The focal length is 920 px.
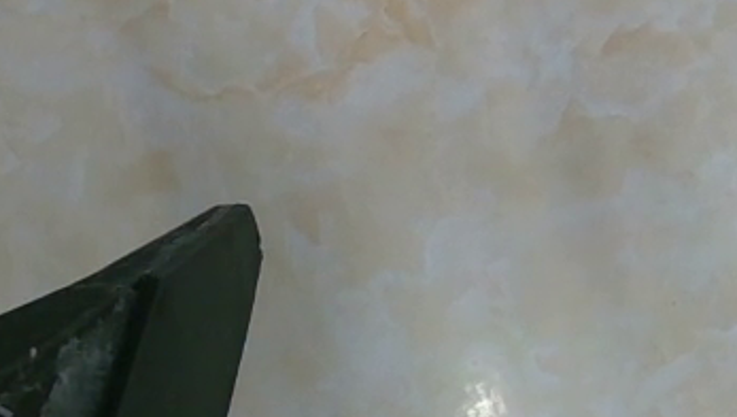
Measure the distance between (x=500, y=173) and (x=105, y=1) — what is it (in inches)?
5.87

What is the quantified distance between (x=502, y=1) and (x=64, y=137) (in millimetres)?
157

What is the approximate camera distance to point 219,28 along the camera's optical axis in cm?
32.5

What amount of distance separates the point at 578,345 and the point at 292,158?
119 millimetres

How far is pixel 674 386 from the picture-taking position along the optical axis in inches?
12.43

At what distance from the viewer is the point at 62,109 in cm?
32.9

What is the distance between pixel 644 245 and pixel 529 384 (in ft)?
0.204

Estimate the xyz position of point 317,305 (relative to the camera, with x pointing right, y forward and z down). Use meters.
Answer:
(-0.016, 0.324, 0.032)

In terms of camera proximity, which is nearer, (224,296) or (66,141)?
(224,296)

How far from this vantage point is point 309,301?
1.062 ft

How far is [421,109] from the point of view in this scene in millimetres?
321

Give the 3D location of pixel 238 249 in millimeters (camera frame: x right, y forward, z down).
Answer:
(-19, 149, 6)

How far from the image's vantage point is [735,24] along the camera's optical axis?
1.028ft

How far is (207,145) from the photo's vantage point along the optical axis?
32.6cm

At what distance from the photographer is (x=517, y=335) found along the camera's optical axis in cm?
31.9

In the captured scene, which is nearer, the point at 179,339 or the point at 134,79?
the point at 179,339

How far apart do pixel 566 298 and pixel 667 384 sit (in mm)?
47

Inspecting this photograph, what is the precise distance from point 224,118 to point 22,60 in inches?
2.80

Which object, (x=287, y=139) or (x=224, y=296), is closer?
(x=224, y=296)

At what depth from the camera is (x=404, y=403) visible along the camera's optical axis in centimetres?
32.2

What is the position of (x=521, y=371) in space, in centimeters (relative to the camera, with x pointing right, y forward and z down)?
(5.4, 31.9, 5.6)
